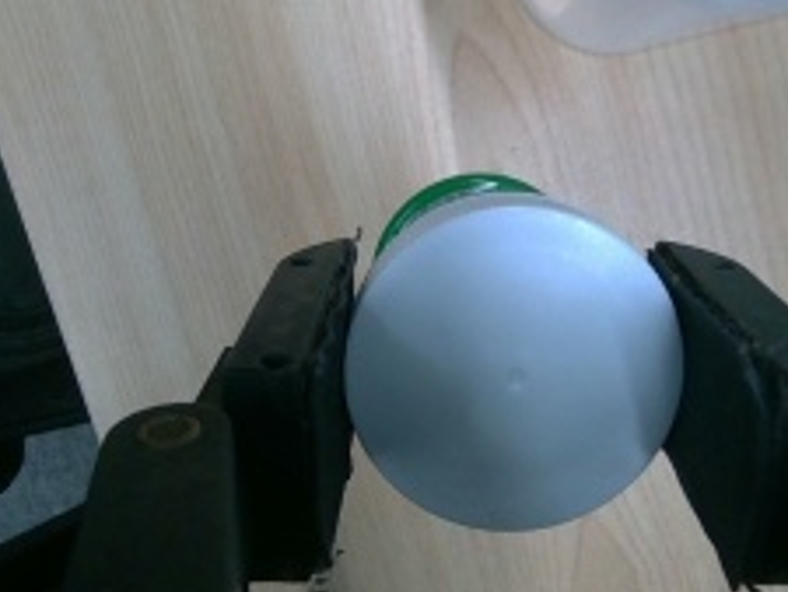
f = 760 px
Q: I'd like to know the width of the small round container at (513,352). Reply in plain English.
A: To fit around the small round container at (513,352), the fingers should spread 4.0 cm.
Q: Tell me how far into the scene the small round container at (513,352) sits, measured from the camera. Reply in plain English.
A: Looking through the camera, the small round container at (513,352) is about 8.6 cm away.
